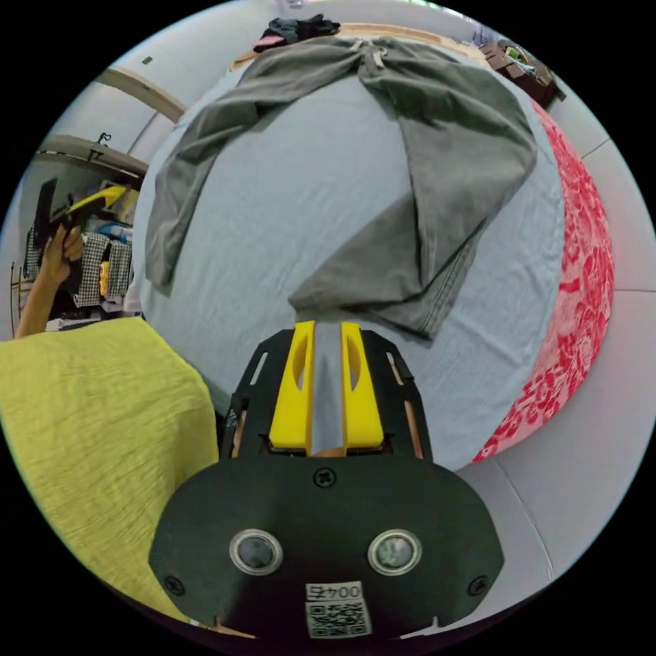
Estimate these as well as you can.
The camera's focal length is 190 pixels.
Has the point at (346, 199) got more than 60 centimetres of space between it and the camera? no
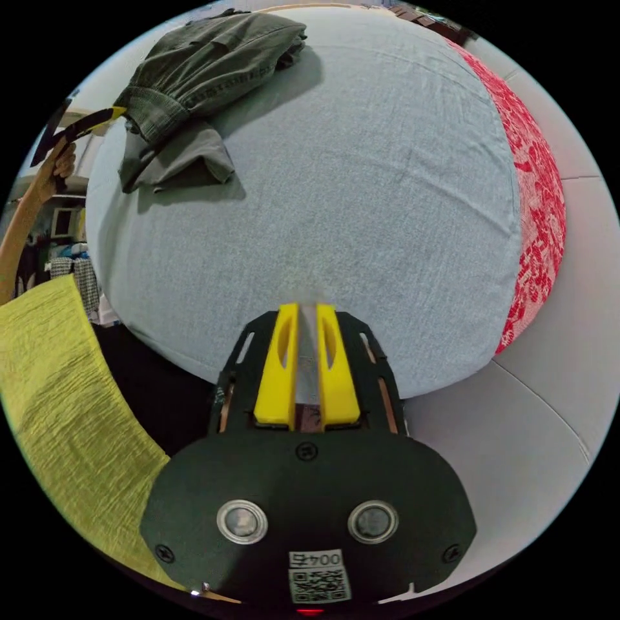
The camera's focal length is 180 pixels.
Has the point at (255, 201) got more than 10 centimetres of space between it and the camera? yes
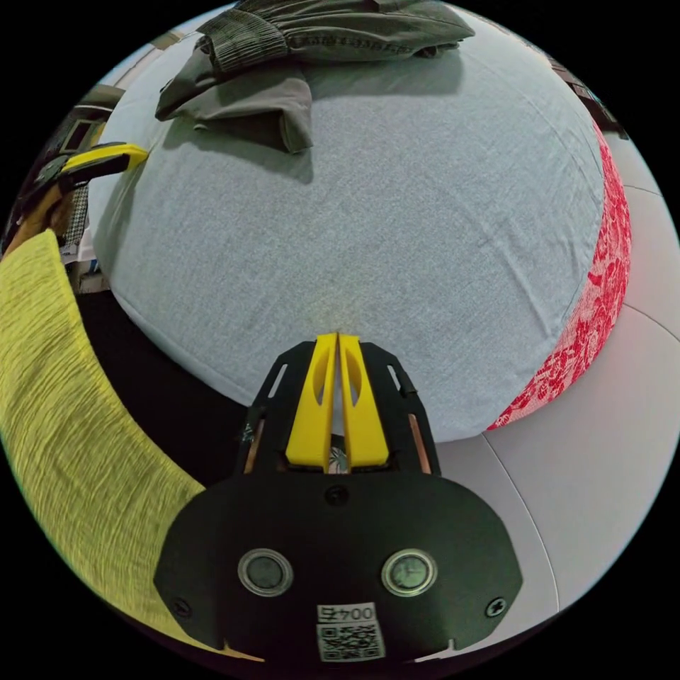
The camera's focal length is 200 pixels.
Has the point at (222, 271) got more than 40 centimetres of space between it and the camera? no
